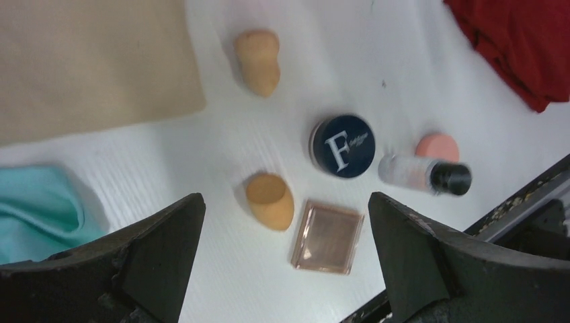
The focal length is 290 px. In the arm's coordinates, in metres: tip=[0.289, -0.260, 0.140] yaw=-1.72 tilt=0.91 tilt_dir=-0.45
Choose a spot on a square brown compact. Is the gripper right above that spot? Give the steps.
Square brown compact: at (331, 225)
Where the gripper would land: (237, 178)
Gap right in the picture ≈ 0.096 m
Gap up in the picture ≈ -0.052 m
Picture right, in the arm's axes = (cos(yaw), sin(yaw)) = (cos(-1.72), sin(-1.72)) = (-0.149, -0.989)
Picture up, in the arm's axes = (-sin(yaw), cos(yaw)) = (0.989, -0.149)
Move = gap right · picture right + gap up · picture up = 0.096 · (-0.149, -0.989) + (-0.052) · (0.989, -0.149) = (-0.066, -0.087) m
New position = tip + move = (0.289, -0.260) + (-0.066, -0.087) = (0.223, -0.347) m
Length of the move = √((-0.066)² + (-0.087)²) = 0.109 m
Lined up (within 0.02 m)? 0.109 ≥ 0.02, so no
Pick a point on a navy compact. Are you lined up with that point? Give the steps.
Navy compact: at (343, 144)
Where the gripper would land: (237, 178)
Gap right in the picture ≈ 0.097 m
Gap up in the picture ≈ 0.031 m
Picture right, in the arm's axes = (cos(yaw), sin(yaw)) = (cos(-1.72), sin(-1.72)) = (-0.149, -0.989)
Picture up, in the arm's axes = (-sin(yaw), cos(yaw)) = (0.989, -0.149)
Move = gap right · picture right + gap up · picture up = 0.097 · (-0.149, -0.989) + 0.031 · (0.989, -0.149) = (0.016, -0.101) m
New position = tip + move = (0.289, -0.260) + (0.016, -0.101) = (0.305, -0.361) m
Length of the move = √(0.016² + (-0.101)²) = 0.102 m
Lined up (within 0.02 m)? 0.102 ≥ 0.02, so no
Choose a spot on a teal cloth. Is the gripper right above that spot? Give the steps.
Teal cloth: at (48, 225)
Where the gripper would land: (237, 178)
Gap right in the picture ≈ -0.139 m
Gap up in the picture ≈ -0.025 m
Picture right, in the arm's axes = (cos(yaw), sin(yaw)) = (cos(-1.72), sin(-1.72)) = (-0.149, -0.989)
Picture up, in the arm's axes = (-sin(yaw), cos(yaw)) = (0.989, -0.149)
Move = gap right · picture right + gap up · picture up = -0.139 · (-0.149, -0.989) + (-0.025) · (0.989, -0.149) = (-0.004, 0.141) m
New position = tip + move = (0.289, -0.260) + (-0.004, 0.141) = (0.285, -0.119) m
Length of the move = √((-0.004)² + 0.141²) = 0.141 m
Lined up (within 0.02 m)? 0.141 ≥ 0.02, so no
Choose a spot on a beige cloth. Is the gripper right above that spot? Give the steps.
Beige cloth: at (99, 70)
Where the gripper would land: (237, 178)
Gap right in the picture ≈ -0.104 m
Gap up in the picture ≈ 0.086 m
Picture right, in the arm's axes = (cos(yaw), sin(yaw)) = (cos(-1.72), sin(-1.72)) = (-0.149, -0.989)
Picture up, in the arm's axes = (-sin(yaw), cos(yaw)) = (0.989, -0.149)
Move = gap right · picture right + gap up · picture up = -0.104 · (-0.149, -0.989) + 0.086 · (0.989, -0.149) = (0.101, 0.090) m
New position = tip + move = (0.289, -0.260) + (0.101, 0.090) = (0.390, -0.170) m
Length of the move = √(0.101² + 0.090²) = 0.135 m
Lined up (within 0.02 m)? 0.135 ≥ 0.02, so no
